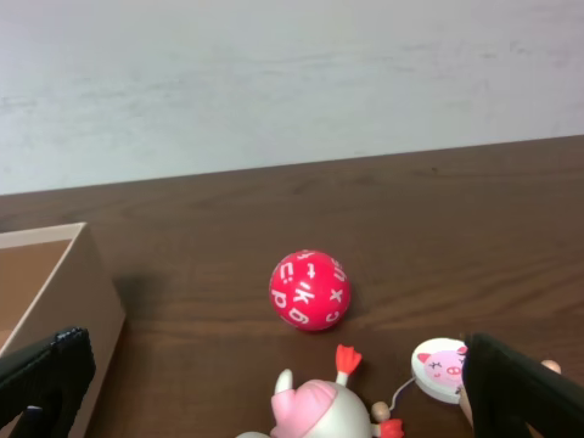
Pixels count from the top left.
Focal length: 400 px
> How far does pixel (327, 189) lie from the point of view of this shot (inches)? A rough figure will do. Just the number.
21
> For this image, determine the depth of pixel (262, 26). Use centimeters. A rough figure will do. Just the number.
51
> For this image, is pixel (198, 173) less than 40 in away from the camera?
yep
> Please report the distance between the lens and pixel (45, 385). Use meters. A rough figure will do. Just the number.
0.08
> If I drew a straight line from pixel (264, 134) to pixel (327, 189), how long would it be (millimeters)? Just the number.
138
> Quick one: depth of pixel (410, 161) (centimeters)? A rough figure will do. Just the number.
58
